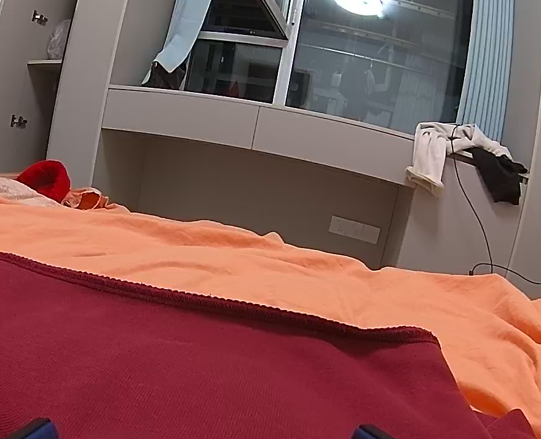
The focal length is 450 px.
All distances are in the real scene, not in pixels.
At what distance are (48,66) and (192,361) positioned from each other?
2.320 metres

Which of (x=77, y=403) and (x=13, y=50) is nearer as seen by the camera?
(x=77, y=403)

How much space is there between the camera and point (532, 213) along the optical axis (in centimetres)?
164.7

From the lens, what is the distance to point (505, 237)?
1670 millimetres

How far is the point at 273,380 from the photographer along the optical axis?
22.3 cm

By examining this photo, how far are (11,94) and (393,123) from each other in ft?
6.738

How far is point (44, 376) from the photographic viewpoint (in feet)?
0.500

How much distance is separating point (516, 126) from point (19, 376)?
2197mm

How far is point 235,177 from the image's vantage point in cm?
235.7

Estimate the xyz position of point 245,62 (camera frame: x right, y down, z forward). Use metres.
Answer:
(-0.121, -0.935, 2.584)

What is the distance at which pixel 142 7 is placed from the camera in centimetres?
202.6

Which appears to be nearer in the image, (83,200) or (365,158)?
(83,200)

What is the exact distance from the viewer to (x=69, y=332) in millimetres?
190

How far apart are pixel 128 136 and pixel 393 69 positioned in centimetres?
154.9

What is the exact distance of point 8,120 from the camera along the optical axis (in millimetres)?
1966

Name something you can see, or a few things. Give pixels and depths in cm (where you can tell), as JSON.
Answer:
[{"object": "dark window", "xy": [378, 33]}, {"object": "gray shelf", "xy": [261, 122], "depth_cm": 182.8}, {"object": "big orange blanket", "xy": [261, 260], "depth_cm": 53.7}]

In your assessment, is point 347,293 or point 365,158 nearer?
point 347,293

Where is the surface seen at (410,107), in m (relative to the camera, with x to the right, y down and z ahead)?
(0.828, -0.683, 2.549)
